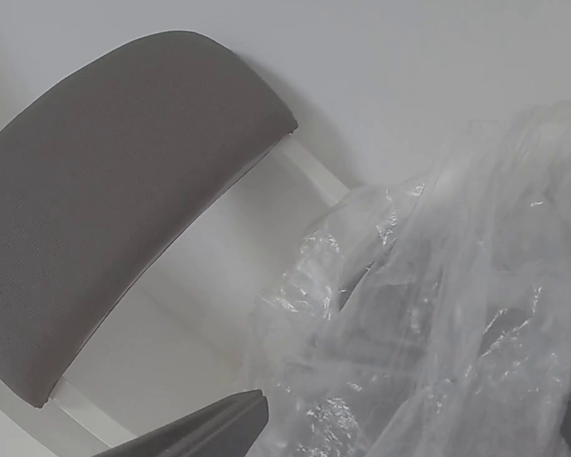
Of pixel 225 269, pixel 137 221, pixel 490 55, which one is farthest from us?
pixel 225 269

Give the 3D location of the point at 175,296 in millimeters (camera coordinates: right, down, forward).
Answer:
(-174, 101, 515)

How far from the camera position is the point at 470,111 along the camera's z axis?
37.0cm

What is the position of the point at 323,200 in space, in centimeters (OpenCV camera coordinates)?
(4.5, -3.5, 39.6)

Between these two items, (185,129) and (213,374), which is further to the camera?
(213,374)

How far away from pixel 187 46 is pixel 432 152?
13.08 inches

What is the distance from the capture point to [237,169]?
337 mm

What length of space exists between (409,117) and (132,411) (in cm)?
51.9

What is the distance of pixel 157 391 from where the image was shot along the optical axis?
412 mm

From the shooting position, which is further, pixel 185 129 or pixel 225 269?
pixel 225 269

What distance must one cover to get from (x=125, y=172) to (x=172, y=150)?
0.152 ft

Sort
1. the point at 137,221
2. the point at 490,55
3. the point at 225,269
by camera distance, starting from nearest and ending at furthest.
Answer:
1. the point at 137,221
2. the point at 490,55
3. the point at 225,269

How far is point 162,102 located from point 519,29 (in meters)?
0.45

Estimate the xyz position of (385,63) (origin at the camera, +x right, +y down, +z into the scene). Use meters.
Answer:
(0.114, -0.212, 0.369)

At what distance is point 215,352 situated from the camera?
1.753ft

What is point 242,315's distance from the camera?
514mm

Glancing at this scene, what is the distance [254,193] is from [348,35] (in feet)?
0.76

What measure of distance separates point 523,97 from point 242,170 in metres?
0.39

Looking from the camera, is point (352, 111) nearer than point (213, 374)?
Yes

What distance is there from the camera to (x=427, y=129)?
1.275ft

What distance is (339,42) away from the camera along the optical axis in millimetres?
370

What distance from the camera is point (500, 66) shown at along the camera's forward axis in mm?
341

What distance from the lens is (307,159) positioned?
38.2 centimetres
